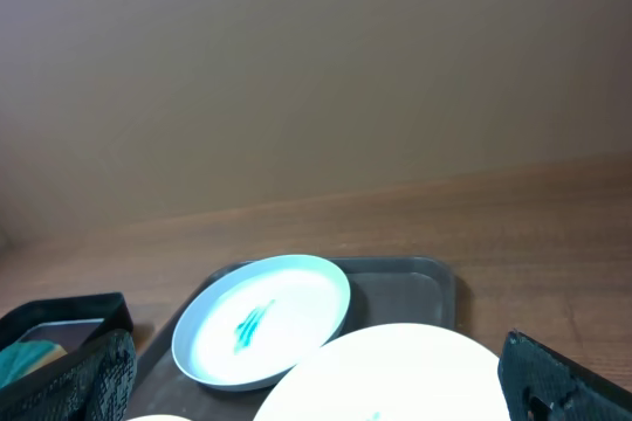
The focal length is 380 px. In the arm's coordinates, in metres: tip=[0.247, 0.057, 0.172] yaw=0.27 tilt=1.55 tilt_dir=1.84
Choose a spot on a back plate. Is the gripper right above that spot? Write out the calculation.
Back plate: pixel (262, 318)
Where the gripper would land: below the picture
Error right in the picture: about -0.107 m
Error up in the picture: about 0.239 m
Picture right, in the arm's axes = (cos(yaw), sin(yaw)) = (cos(0.27), sin(0.27)) = (0.964, 0.267)
Picture up, in the arm's axes = (-sin(yaw), cos(yaw)) = (-0.267, 0.964)
Move = error right * picture right + error up * picture up = -0.107 * (0.964, 0.267) + 0.239 * (-0.267, 0.964) = (-0.167, 0.202) m
New position = tip + move = (0.247, 0.057) + (-0.167, 0.202) = (0.080, 0.259) m
Length of the move = sqrt((-0.167)^2 + 0.202^2) = 0.262 m
Lined up (within 0.02 m)? 0.262 >= 0.02, so no
